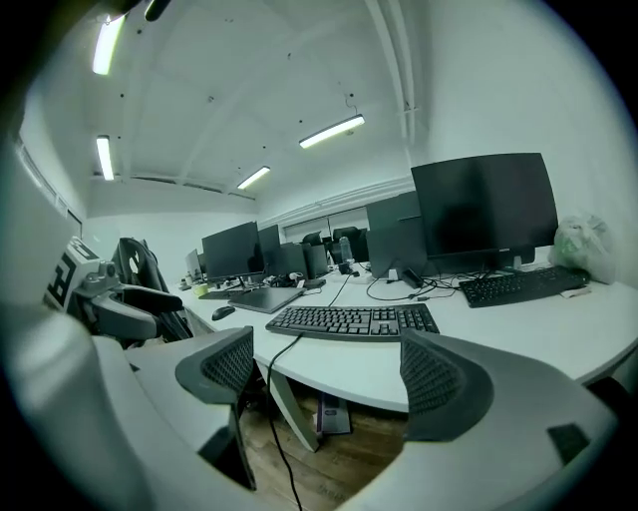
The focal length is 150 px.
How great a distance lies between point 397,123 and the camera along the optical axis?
2.248 m

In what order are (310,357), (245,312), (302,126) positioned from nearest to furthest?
(310,357)
(245,312)
(302,126)

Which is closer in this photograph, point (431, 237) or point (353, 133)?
point (431, 237)

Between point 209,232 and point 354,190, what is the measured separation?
13.011ft

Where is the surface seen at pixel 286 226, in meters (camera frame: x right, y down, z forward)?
(-1.050, -0.895, 4.467)

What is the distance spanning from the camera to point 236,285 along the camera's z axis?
112.7 cm

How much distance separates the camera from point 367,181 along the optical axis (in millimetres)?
3037

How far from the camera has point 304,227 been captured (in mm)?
4333

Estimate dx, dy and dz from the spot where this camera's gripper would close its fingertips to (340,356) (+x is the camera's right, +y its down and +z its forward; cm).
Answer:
(4.6, 15.1, 16.2)

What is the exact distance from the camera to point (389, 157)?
268.8 centimetres

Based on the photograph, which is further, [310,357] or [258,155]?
[258,155]

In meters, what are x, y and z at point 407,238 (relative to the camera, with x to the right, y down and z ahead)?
(0.380, -0.077, 0.608)

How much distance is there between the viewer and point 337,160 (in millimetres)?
3207

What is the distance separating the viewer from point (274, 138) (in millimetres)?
2718

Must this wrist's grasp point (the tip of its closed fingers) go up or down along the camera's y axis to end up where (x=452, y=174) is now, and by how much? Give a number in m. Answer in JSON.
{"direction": "up", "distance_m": 0.351}

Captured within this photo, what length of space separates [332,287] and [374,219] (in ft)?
1.605

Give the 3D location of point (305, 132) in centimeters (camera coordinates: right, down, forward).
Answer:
(-33.4, -265.1, 269.8)

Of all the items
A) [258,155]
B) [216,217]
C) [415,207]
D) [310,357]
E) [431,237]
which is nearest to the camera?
[310,357]

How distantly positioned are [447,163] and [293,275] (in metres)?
0.919

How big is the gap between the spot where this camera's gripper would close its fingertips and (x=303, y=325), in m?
0.305

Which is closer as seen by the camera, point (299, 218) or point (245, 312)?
point (245, 312)

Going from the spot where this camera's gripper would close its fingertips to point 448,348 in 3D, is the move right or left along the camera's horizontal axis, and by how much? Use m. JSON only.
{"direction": "right", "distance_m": 0.063}

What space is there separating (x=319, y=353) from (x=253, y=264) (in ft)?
2.729

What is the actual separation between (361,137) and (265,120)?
6.492 feet

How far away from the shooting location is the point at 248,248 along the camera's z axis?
0.968 meters

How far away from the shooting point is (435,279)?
528 mm

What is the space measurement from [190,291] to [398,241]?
180.5cm
